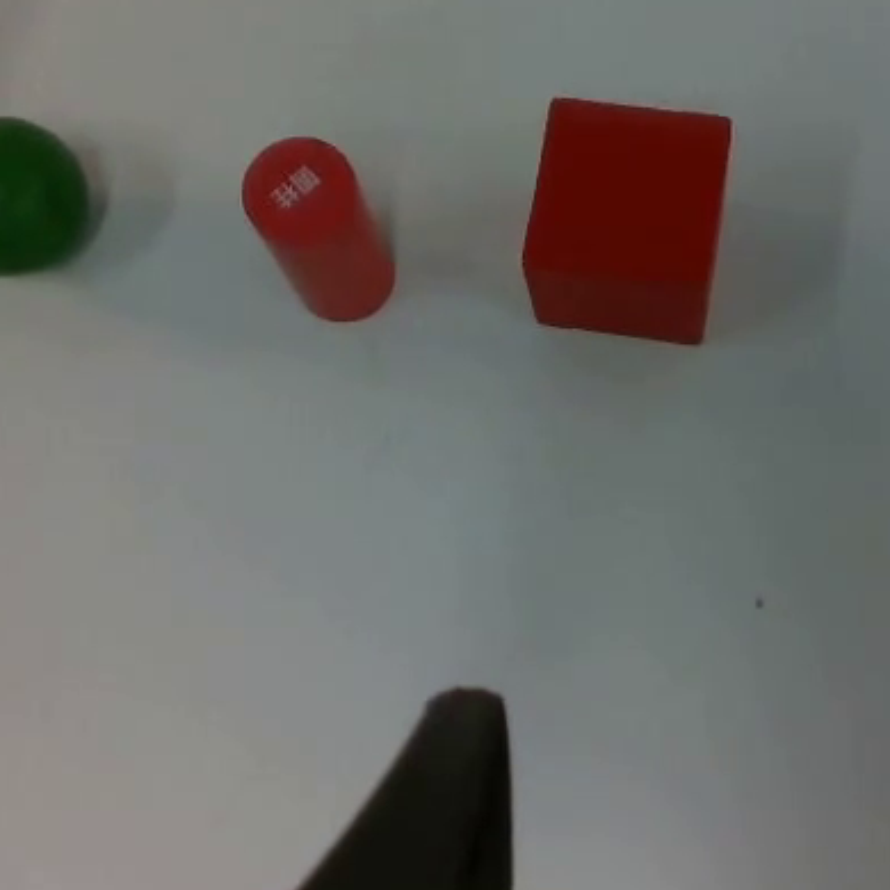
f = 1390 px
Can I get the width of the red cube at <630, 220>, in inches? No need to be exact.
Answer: About 2 inches across.
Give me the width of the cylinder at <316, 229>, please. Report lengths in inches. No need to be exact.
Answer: Around 1 inch, I'd say.
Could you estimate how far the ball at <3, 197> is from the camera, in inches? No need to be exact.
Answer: Around 15 inches.
